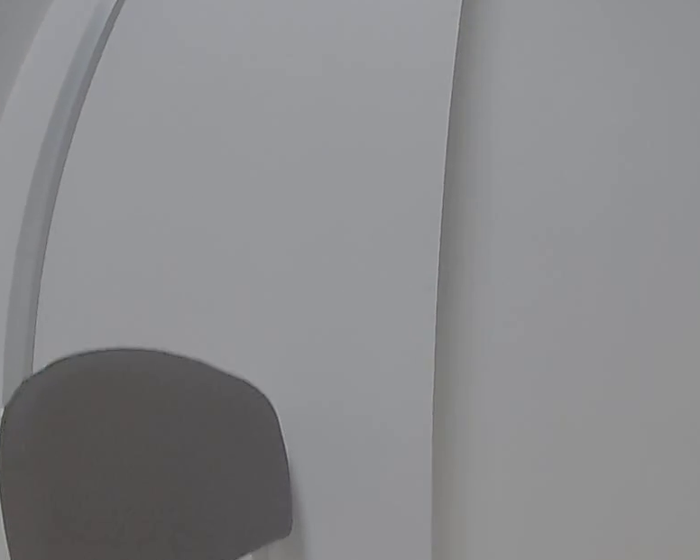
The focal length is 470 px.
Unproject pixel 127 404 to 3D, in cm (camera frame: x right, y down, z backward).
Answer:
(-17.5, 8.4, -35.8)

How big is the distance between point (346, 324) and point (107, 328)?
35.1 centimetres

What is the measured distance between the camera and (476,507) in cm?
84.1

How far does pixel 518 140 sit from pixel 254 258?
675mm

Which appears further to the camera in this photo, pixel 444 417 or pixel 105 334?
pixel 444 417

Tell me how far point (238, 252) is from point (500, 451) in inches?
24.07

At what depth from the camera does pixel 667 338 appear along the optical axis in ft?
2.984

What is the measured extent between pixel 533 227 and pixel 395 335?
50.7 cm

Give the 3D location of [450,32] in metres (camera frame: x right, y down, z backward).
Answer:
(0.143, -0.436, -0.801)

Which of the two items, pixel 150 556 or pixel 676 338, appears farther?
pixel 676 338

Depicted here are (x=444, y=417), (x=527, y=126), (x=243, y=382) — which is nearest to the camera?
(x=243, y=382)

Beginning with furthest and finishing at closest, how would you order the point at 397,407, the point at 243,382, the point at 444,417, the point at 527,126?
the point at 527,126, the point at 444,417, the point at 397,407, the point at 243,382

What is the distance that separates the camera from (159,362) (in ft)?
1.360

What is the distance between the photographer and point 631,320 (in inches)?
36.47

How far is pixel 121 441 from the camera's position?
0.340 meters

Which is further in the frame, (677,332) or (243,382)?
(677,332)

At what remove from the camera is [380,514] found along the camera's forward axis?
0.596 meters

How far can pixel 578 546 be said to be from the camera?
797 millimetres

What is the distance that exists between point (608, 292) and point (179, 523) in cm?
93.9

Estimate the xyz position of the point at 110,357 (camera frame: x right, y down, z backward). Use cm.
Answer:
(-18.5, 4.8, -36.2)

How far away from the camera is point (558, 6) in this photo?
3.828ft

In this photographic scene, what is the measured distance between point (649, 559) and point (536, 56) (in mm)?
1272

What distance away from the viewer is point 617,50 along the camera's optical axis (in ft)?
3.697
